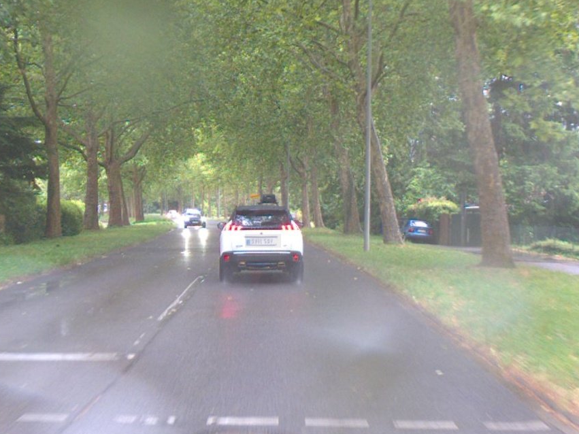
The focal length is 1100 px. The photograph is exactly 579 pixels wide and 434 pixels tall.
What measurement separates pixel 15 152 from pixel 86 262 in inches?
757

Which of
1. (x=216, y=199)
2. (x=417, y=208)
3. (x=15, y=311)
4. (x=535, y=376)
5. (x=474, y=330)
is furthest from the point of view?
(x=417, y=208)

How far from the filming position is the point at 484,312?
14574 mm

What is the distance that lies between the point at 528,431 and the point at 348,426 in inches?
50.6

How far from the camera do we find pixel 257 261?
22.0 m

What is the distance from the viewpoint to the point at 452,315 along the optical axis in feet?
48.2

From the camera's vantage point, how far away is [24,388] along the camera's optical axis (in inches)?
361

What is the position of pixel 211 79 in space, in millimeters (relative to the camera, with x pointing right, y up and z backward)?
(-4622, 7761, -64944)

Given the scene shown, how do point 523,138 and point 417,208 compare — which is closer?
point 523,138

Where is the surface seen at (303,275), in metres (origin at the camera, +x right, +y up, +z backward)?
(0.29, -1.12, -22.13)

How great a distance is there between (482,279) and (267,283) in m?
4.76

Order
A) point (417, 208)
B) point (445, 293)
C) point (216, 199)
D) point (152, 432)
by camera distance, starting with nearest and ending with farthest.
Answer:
point (152, 432)
point (445, 293)
point (216, 199)
point (417, 208)

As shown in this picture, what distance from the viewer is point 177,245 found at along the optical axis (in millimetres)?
22058

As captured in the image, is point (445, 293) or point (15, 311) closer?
point (15, 311)

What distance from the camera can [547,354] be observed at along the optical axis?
1014cm

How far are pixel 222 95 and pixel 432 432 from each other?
5806 centimetres

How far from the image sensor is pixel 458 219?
59491mm

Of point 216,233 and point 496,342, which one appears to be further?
point 216,233

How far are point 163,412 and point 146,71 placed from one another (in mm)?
46789

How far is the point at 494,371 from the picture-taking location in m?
10.4

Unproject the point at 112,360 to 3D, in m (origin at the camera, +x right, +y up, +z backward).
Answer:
(-1.74, -1.34, -10.86)

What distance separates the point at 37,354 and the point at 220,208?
1105 cm

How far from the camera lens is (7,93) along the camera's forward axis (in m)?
56.5
